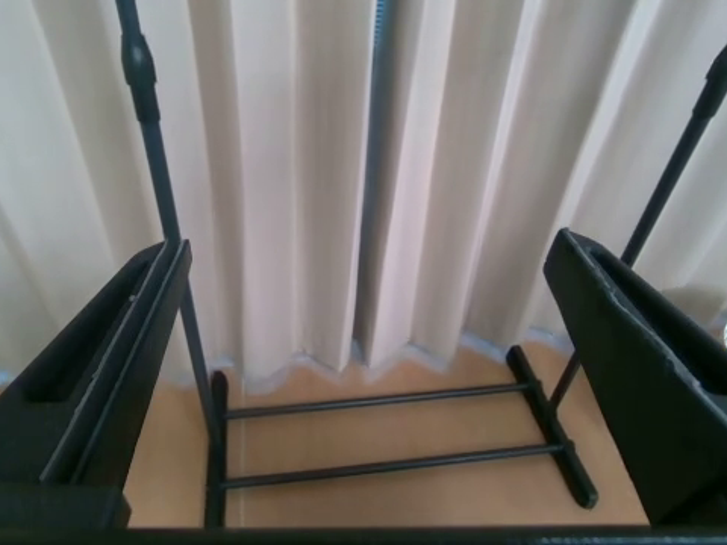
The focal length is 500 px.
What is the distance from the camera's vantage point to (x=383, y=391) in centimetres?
121.7

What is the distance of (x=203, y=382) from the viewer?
2.878 ft

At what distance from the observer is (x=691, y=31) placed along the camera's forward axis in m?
0.860

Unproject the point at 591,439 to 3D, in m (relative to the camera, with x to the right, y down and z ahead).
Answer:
(0.515, 0.379, 1.150)

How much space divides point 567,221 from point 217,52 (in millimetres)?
740

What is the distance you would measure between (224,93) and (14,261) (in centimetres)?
56.2

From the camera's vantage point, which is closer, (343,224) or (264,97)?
(264,97)

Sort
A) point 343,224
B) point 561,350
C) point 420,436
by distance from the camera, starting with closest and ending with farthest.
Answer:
point 343,224 → point 420,436 → point 561,350

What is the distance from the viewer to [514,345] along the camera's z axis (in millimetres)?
1303

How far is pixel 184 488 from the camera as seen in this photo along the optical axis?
0.996m

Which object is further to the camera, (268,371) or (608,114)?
(268,371)

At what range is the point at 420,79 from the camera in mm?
783

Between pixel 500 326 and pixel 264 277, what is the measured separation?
621 millimetres

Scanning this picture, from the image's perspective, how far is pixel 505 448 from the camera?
111.5 cm

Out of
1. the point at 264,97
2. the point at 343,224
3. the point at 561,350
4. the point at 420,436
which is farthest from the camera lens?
the point at 561,350

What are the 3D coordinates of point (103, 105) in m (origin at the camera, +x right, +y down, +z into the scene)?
(-0.404, -0.261, 0.739)

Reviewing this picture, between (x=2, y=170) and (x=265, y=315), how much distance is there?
55.0cm

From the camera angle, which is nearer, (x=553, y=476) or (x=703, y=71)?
(x=703, y=71)

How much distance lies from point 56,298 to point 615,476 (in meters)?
1.233

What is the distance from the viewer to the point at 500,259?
1151 millimetres

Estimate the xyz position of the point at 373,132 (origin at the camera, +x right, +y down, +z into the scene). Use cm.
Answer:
(1.5, -23.9, 84.2)

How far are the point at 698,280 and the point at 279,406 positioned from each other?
42.93 inches

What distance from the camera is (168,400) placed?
1156mm
